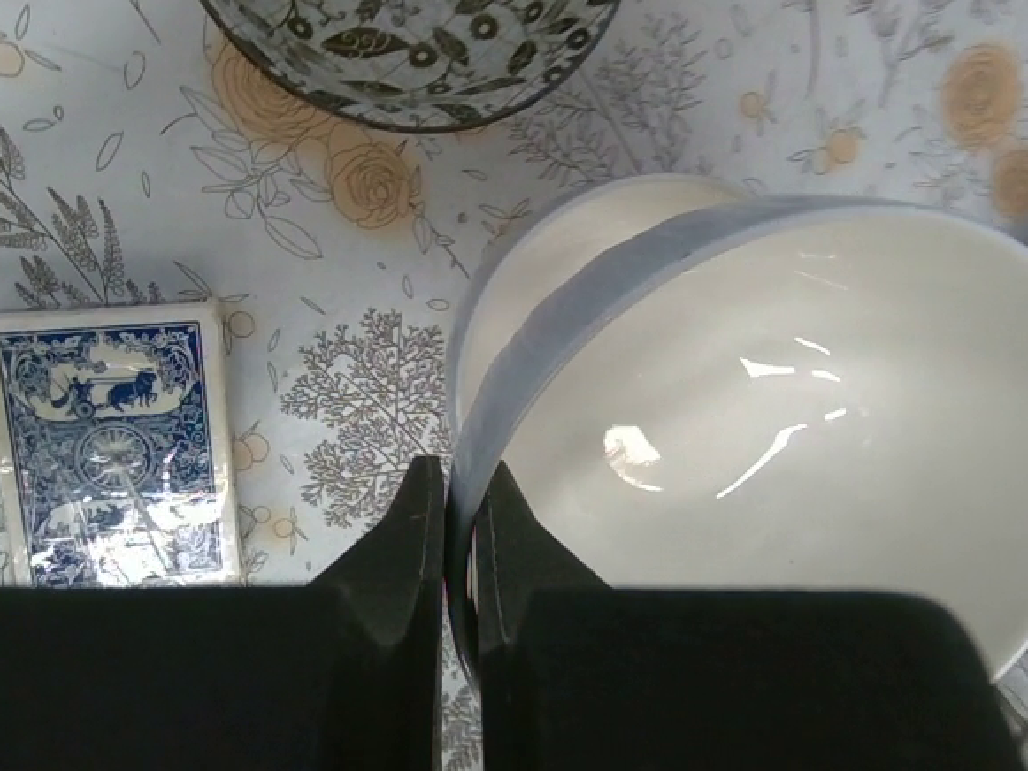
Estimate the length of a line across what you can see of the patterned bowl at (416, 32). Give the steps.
Actual size ≈ 9.2 cm
Edges: (227, 34), (600, 34)
Size in the image = 600 - 227 = 373 px
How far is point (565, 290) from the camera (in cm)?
13.2
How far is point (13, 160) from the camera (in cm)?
21.8
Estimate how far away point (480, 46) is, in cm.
22.4
